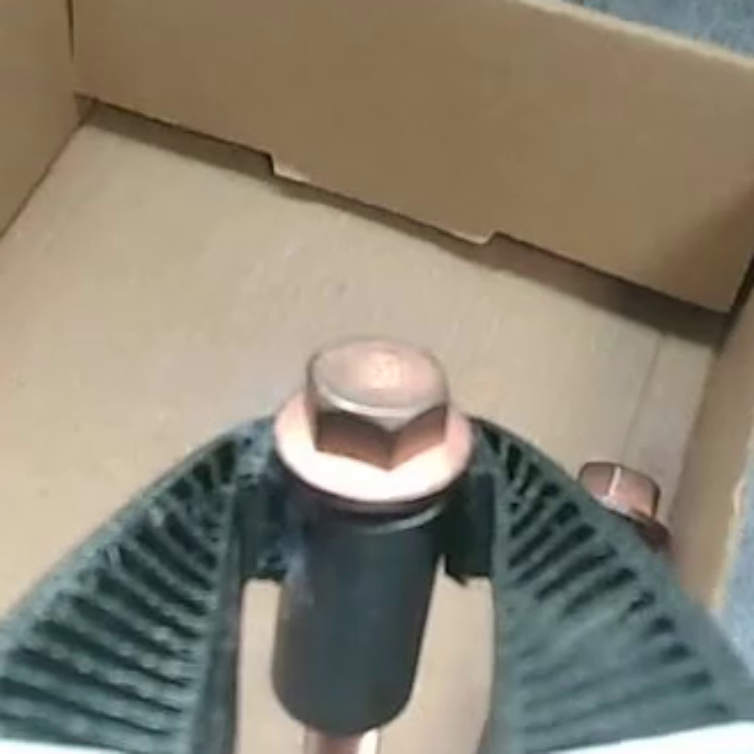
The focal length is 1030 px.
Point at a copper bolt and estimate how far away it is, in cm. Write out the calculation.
Pixel: (621, 488)
Endpoints: (592, 462), (665, 526)
Size in pixels = sqrt((665 - 592)^2 + (526 - 462)^2) = 97 px
Real size ≈ 1.6 cm
Distance from the camera = focal length * real size / size in pixels = 1030 * 1.6 / 97 = 17.0 cm
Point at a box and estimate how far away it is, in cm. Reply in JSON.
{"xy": [194, 143], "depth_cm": 23.2}
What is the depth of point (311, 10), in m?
0.20
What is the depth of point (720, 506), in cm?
14.9
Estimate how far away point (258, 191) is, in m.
0.23
